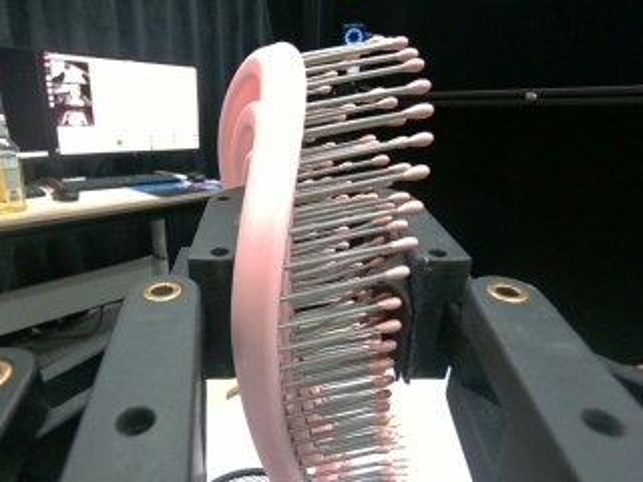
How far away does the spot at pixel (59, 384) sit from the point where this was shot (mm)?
67 millimeters.
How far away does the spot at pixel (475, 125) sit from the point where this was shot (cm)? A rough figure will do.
122 centimeters.
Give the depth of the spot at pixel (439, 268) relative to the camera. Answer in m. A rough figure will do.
0.09 meters.
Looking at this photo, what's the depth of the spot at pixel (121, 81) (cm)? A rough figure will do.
151 centimeters.
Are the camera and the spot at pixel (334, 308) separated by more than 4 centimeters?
Yes.
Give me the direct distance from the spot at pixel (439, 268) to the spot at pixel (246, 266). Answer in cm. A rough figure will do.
4 centimeters.
